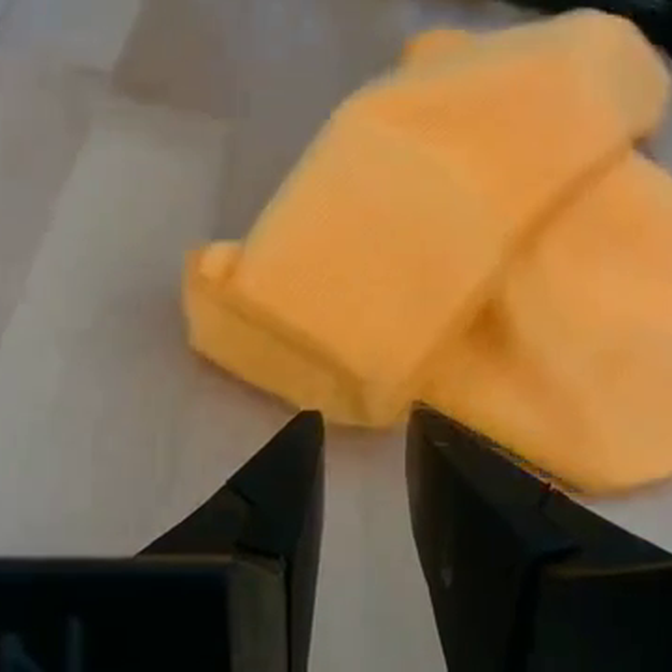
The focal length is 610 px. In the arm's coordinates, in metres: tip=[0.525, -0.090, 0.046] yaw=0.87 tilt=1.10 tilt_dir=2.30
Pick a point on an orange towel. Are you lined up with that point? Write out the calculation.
Orange towel: at (473, 269)
Going straight down, the gripper lands at: (298, 545)
Gap right in the image ≈ 0.045 m
Gap up in the image ≈ 0.079 m
Image right, in the arm's axes = (cos(yaw), sin(yaw)) = (cos(0.87), sin(0.87)) = (0.645, 0.764)
Image up, in the arm's axes = (-sin(yaw), cos(yaw)) = (-0.764, 0.645)
Move = gap right × image right + gap up × image up = 0.045 × (0.645, 0.764) + 0.079 × (-0.764, 0.645) = (-0.031, 0.085) m
Target = tip + move = (0.525, -0.090) + (-0.031, 0.085) = (0.494, -0.005) m
Distance to move = √((-0.031)² + 0.085²) = 0.090 m
Lined up (within 0.02 m)? 0.090 ≥ 0.02, so no
